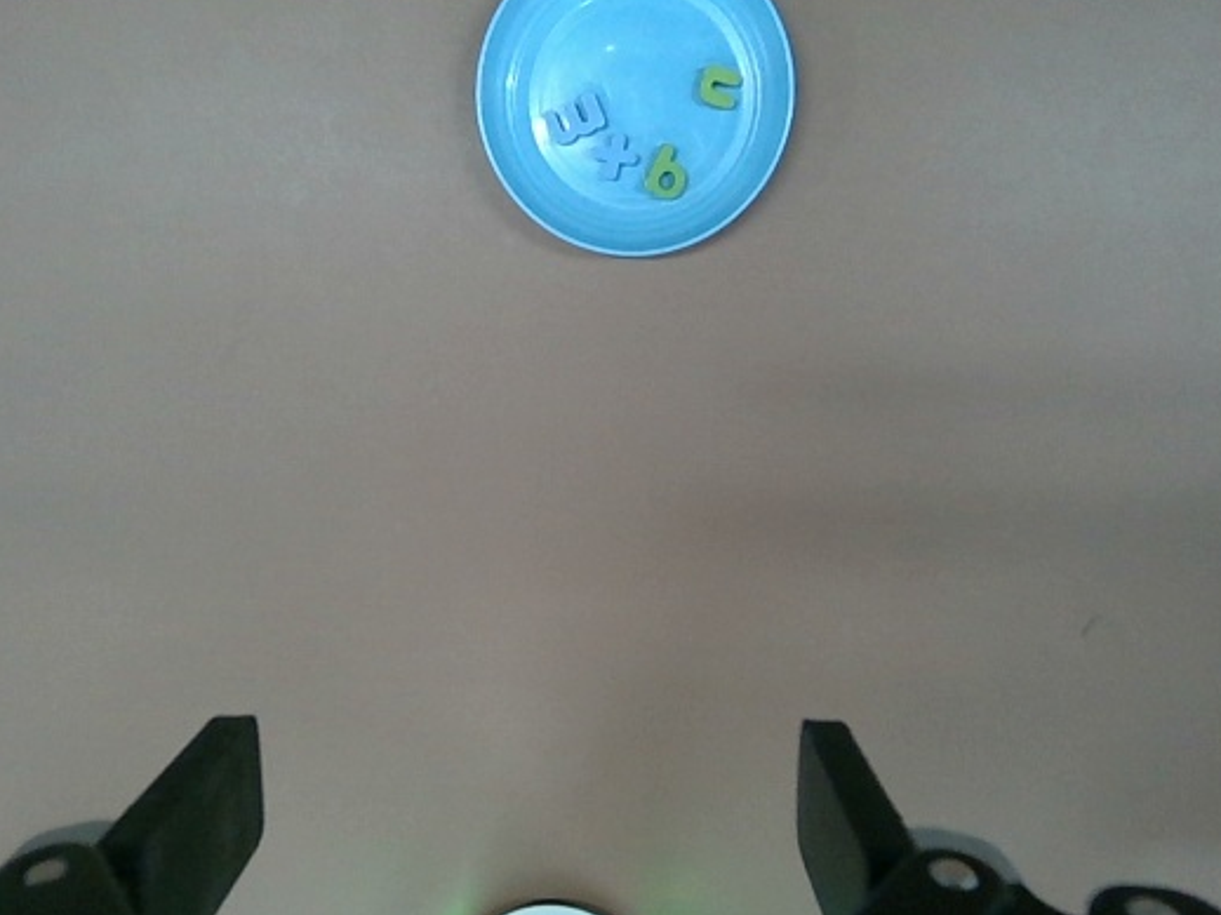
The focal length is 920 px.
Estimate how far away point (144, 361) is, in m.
0.64
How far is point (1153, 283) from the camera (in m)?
0.61
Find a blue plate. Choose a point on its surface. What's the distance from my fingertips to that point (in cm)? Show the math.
Where the fingertips would meet: pixel (529, 771), depth ≈ 16.4 cm
Blue plate: pixel (532, 29), depth ≈ 57.8 cm
Ahead = object depth - fingertip depth = 57.8 - 16.4 = 41.4 cm
Right of the fingertips ≈ -2.4 cm
Down from the fingertips ≈ -31.5 cm
Distance = sqrt(ahead^2 + right^2 + down^2) = sqrt(41.4^2 + (-2.4)^2 + (-31.5)^2) = 52.1 cm
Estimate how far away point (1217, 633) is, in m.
0.65
